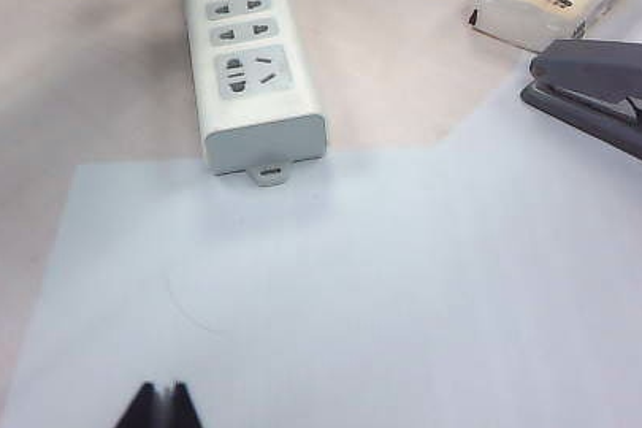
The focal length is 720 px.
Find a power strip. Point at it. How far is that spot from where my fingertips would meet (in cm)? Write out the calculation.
Where the fingertips would meet: pixel (162, 392), depth ≈ 9.6 cm
Power strip: pixel (260, 114), depth ≈ 31.6 cm
Forward = object depth − fingertip depth = 31.6 − 9.6 = 22.0 cm
Right of the fingertips ≈ 2.3 cm
Down from the fingertips ≈ -3.6 cm
Straight-line distance = √(forward² + right² + down²) = √(22.0² + 2.3² + (-3.6)²) = 22.4 cm
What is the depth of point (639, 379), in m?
0.245
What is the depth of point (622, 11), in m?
0.387
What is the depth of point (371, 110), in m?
0.358
